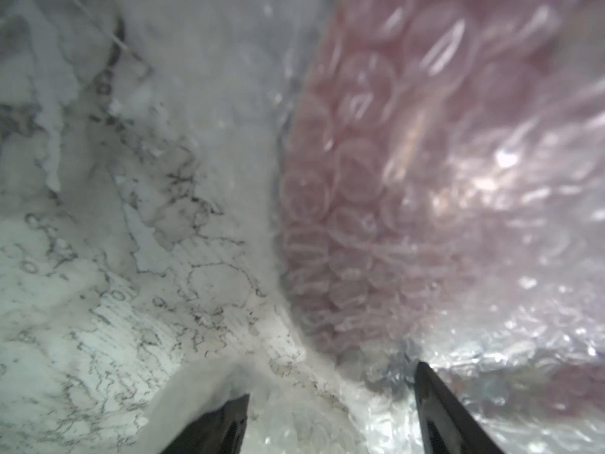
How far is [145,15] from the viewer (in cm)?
5.9

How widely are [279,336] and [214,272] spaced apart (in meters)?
0.04

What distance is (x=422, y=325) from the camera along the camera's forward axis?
0.09 m

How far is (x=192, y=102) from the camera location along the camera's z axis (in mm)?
67

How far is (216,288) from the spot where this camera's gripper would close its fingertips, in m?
0.05

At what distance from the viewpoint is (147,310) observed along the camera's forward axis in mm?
106

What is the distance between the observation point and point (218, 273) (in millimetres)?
93

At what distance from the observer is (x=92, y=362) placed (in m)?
0.13

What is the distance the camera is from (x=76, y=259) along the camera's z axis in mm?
97

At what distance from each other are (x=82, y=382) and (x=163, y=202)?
122 millimetres

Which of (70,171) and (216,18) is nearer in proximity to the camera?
(216,18)

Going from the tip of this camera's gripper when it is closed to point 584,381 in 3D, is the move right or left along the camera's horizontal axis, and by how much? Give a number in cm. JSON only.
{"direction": "right", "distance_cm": 9.7}

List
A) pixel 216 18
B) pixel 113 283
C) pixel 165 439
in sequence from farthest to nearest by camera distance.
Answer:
pixel 165 439
pixel 113 283
pixel 216 18

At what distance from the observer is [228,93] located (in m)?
0.06

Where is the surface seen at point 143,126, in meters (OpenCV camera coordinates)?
(-0.041, -0.025, 0.071)

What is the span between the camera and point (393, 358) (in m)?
0.10

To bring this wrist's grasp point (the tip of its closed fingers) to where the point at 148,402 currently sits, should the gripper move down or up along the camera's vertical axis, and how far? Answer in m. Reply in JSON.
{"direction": "down", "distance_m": 0.037}

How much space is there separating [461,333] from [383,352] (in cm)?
3.0

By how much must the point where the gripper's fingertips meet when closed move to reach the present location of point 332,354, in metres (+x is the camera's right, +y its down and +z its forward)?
(0.004, -0.001, 0.012)

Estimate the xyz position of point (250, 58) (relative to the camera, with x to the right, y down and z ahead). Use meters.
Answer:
(-0.012, -0.036, 0.060)

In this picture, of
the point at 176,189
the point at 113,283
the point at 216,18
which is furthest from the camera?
the point at 113,283

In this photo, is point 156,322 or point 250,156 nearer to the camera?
point 250,156

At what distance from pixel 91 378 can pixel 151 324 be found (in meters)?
0.06

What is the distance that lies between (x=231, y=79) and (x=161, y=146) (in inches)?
1.05

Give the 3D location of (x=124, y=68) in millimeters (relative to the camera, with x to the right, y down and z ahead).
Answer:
(-42, -35, 65)

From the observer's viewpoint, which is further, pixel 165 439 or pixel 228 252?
pixel 165 439

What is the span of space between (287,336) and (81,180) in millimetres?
84
